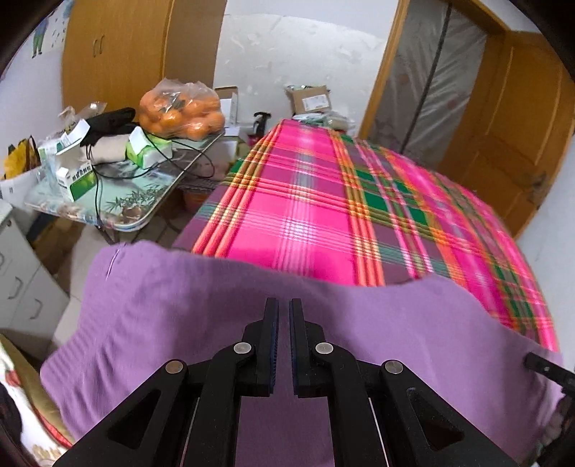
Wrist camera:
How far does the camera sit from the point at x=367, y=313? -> 15.0 cm
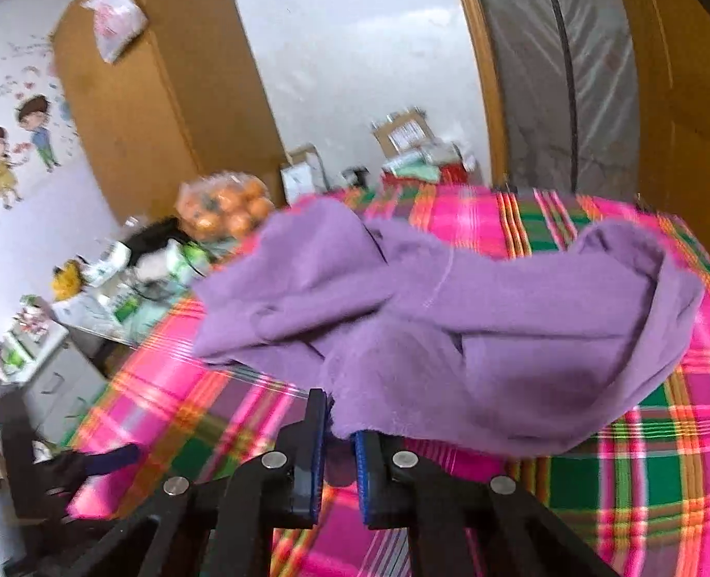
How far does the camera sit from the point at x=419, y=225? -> 42.1 cm
